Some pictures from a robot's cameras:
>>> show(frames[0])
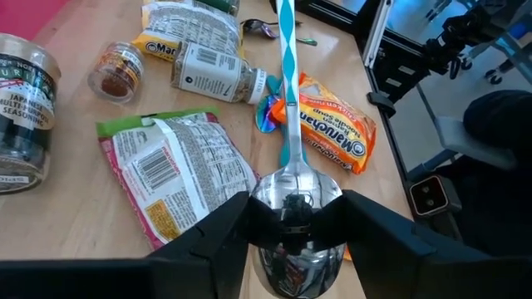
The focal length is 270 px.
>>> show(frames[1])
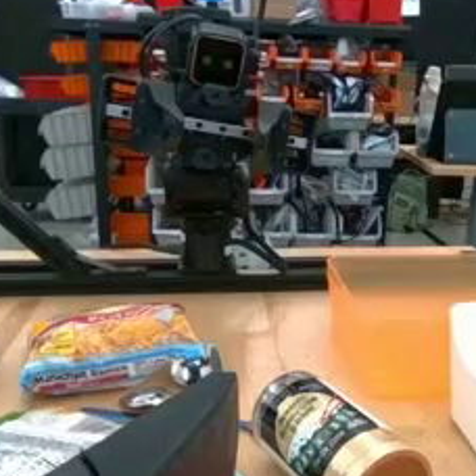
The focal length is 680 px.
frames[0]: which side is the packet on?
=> Left
